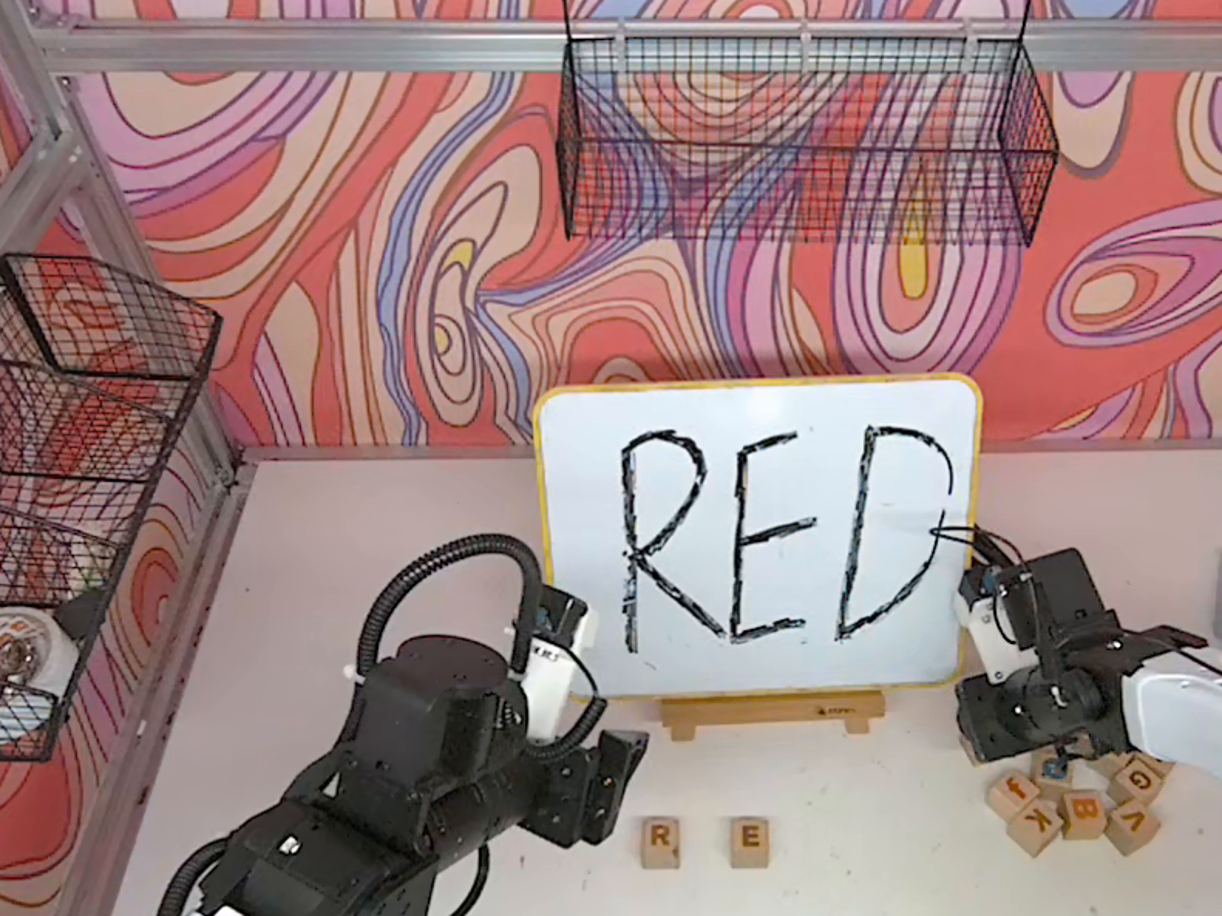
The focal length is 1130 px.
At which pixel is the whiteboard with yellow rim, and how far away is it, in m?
(717, 535), 0.914 m
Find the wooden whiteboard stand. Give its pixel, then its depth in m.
(682, 715), 0.967 m
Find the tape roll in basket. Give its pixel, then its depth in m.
(27, 644), 0.729 m
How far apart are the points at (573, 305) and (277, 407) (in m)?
0.351
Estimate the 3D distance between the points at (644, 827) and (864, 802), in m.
0.194
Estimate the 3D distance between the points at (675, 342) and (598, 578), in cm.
34.7
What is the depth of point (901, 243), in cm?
108.6
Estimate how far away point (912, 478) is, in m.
0.900
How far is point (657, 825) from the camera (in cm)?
92.0
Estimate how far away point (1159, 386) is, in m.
1.215
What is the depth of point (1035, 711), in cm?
80.4
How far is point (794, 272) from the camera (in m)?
1.106
